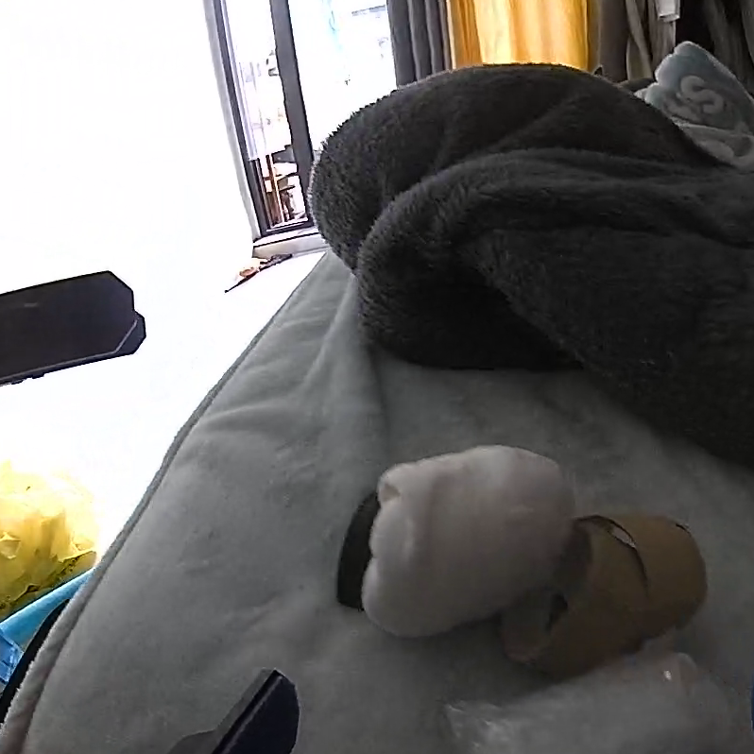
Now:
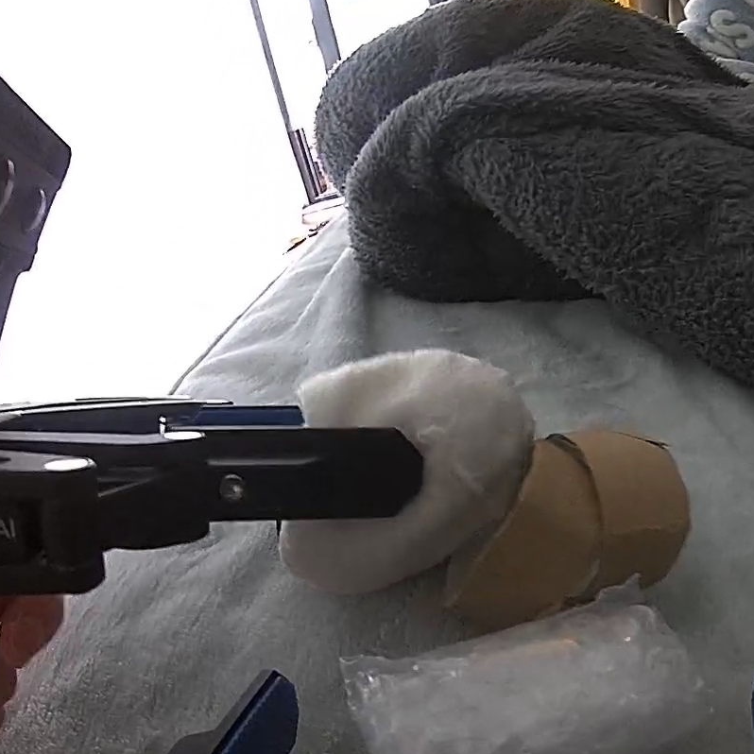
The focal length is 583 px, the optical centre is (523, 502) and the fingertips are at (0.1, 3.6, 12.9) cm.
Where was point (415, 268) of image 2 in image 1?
[420, 337]
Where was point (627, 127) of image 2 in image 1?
[632, 226]
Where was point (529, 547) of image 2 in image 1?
[594, 616]
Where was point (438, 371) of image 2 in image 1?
[513, 470]
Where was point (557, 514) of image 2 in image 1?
[617, 593]
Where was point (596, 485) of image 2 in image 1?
[645, 568]
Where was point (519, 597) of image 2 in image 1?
[583, 652]
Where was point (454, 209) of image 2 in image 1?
[466, 287]
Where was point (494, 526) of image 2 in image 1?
[552, 592]
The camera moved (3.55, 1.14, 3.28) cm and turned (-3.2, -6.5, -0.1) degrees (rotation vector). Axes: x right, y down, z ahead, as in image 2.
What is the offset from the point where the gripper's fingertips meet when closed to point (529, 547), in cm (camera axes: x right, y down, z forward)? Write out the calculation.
In image 1: (594, 616)
Lens distortion: small
Corrected for the turn = (594, 616) rotated by (3.2, 6.5, 0.1) degrees = (661, 585)
Disparity in x = 661 − 529 = 132 px
Pixels from centre = 661 − 523 = 138 px
Depth = (focal length × move right − pixels from centre × move ahead) / disparity = (583 × 3.55 − 138 × 3.28) / 132 = (2069.65 − 452.64) / 132 = 1617.01 / 132 = 12.3 cm
Right of the camera = (x − centre x) × depth / focal length = (529 − 523) × 12.3 / 583 = 0.1 cm
Down from the camera = (y − centre y) × depth / focal length = (547 − 502) × 12.3 / 583 = 0.9 cm
Offset = (right, down, depth) − fingertips = (0.1, 0.9, 12.3) − (0.1, 3.6, 12.9) = (0.0, -2.7, -0.6) cm
Between the fingers? no
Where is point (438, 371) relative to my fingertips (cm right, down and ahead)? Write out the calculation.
In image 1: (513, 470)
Lens distortion: small
Corrected for the turn = (513, 470) rotated by (3.2, 6.5, 0.1) degrees = (580, 437)
Disparity in x = 580 − 438 = 142 px
Pixels from centre = 580 − 523 = 57 px
Depth = (focal length × move right − pixels from centre × move ahead) / disparity = (583 × 3.55 − 57 × 3.28) / 142 = (2069.65 − 186.96) / 142 = 1882.69 / 142 = 13.3 cm
Right of the camera = (x − centre x) × depth / focal length = (438 − 523) × 13.3 / 583 = -1.9 cm
Down from the camera = (y − centre y) × depth / focal length = (371 − 502) × 13.3 / 583 = -3.0 cm
Offset = (right, down, depth) − fingertips = (-1.9, -3.0, 13.3) − (0.1, 3.6, 12.9) = (-2.0, -6.6, 0.4) cm
Between the fingers? no
